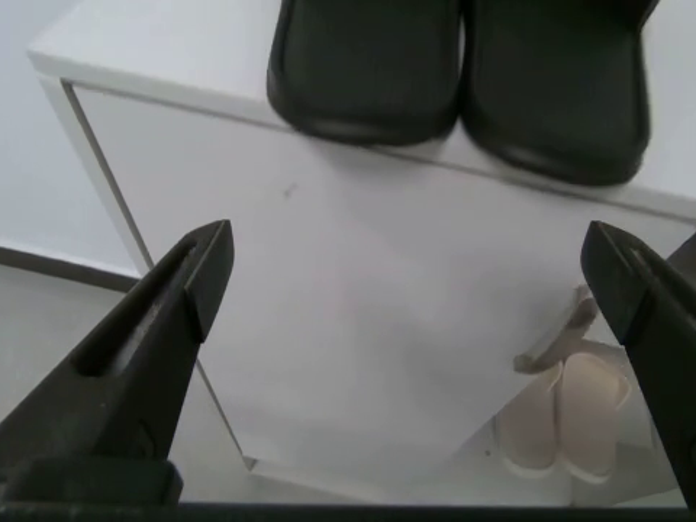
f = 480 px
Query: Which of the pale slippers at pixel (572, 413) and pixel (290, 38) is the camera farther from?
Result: the pale slippers at pixel (572, 413)
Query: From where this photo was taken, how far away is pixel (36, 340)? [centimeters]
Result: 94.9 cm
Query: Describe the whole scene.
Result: The camera looks down past two black gripper fingers at a white cabinet with footwear around it. A dark pair that looks like slippers or shoes sits on top, at the upper edge of the view. A pale pink pair of slippers is at the lower right, beside a tilted panel with a handle.
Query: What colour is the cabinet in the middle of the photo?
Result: White
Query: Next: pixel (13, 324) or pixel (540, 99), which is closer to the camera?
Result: pixel (540, 99)
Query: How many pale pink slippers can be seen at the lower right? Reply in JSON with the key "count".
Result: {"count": 2}
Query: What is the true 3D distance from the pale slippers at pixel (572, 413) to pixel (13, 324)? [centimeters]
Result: 101.2 cm
